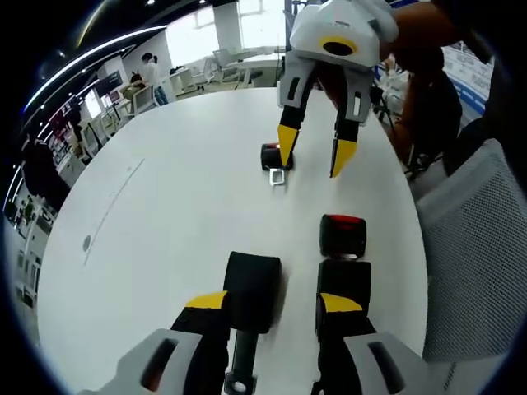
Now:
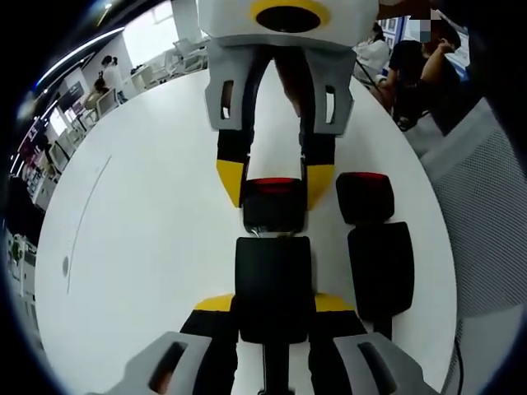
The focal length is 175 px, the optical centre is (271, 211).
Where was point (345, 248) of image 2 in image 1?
[315, 274]
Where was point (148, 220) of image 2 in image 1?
[171, 220]
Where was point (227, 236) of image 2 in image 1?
[228, 246]
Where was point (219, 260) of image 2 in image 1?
[218, 262]
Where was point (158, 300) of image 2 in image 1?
[165, 281]
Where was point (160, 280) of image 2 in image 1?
[171, 266]
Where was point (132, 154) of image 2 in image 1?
[166, 160]
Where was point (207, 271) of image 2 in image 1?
[207, 268]
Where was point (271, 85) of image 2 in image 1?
hidden
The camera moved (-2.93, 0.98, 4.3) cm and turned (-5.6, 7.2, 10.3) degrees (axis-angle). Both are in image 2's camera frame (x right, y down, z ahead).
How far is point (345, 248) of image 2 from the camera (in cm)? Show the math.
Match in image 1: (315, 274)
Lens distortion: too large to triangulate
Depth ≈ 13.8 cm
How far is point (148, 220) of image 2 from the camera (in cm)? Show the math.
Match in image 1: (171, 220)
Lens distortion: too large to triangulate
Depth ≈ 16.1 cm
